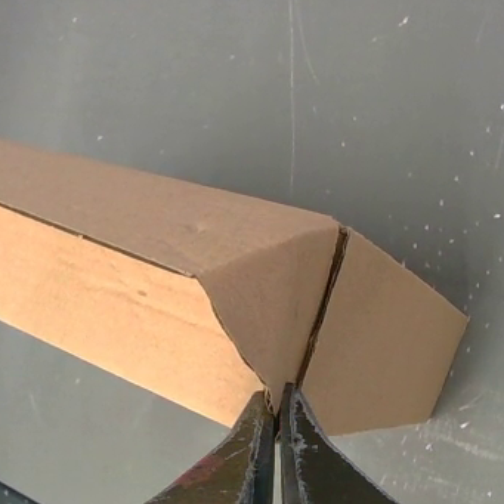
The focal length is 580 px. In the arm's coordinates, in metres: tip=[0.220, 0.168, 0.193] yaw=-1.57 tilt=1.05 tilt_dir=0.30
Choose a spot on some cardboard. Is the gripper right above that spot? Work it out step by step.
Cardboard: at (170, 299)
Where the gripper would land: (362, 396)
Error right in the image ≈ -0.033 m
Error up in the image ≈ 0.028 m
Image right, in the arm's axes = (cos(yaw), sin(yaw)) = (cos(-1.57), sin(-1.57)) = (0.001, -1.000)
Image up, in the arm's axes = (-sin(yaw), cos(yaw)) = (1.000, 0.001)
Move = error right · image right + error up · image up = -0.033 · (0.001, -1.000) + 0.028 · (1.000, 0.001) = (0.028, 0.033) m
Target = tip + move = (0.220, 0.168) + (0.028, 0.033) = (0.248, 0.201) m
Length of the move = √(0.028² + 0.033²) = 0.043 m
Lined up (within 0.02 m)? 0.043 ≥ 0.02, so no
